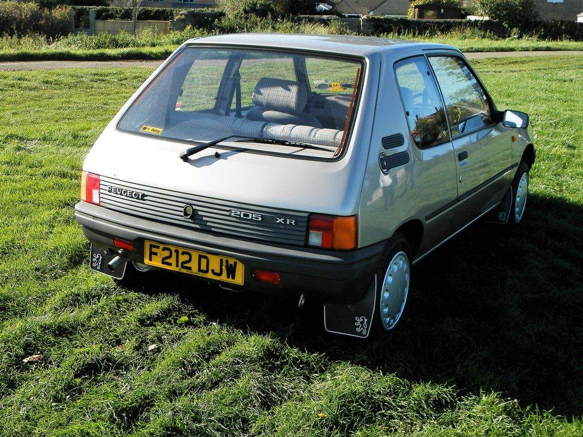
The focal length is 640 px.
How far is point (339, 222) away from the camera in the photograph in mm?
3324

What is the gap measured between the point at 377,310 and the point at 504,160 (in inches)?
97.2

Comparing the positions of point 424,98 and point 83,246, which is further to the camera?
point 83,246

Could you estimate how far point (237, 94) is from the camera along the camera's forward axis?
15.4 ft

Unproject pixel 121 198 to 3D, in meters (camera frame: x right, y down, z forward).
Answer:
(-1.00, -0.12, 3.80)

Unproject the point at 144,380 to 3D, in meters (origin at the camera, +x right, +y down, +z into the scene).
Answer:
(-0.77, 0.86, 3.40)

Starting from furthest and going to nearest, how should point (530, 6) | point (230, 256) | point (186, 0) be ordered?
1. point (186, 0)
2. point (530, 6)
3. point (230, 256)

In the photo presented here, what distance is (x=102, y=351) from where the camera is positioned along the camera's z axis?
12.1 ft

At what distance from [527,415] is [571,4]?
2628 inches

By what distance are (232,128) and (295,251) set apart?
100cm

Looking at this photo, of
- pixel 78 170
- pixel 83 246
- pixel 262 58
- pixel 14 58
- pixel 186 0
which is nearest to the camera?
pixel 262 58

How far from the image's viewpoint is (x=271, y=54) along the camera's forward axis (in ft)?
13.4

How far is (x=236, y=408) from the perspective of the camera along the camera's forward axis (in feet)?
10.5

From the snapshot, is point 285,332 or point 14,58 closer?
point 285,332

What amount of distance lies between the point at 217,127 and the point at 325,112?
671 millimetres

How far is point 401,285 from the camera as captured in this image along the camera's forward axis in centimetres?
403

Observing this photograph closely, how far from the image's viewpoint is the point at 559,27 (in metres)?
36.2

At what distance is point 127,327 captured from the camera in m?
3.93

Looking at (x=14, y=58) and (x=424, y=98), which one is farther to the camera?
(x=14, y=58)

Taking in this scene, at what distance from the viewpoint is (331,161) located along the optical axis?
11.3 ft

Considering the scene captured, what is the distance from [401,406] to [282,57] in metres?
2.19

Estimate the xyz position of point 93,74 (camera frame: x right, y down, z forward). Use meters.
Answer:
(-4.65, -3.38, 15.13)

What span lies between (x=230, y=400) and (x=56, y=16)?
29.2m
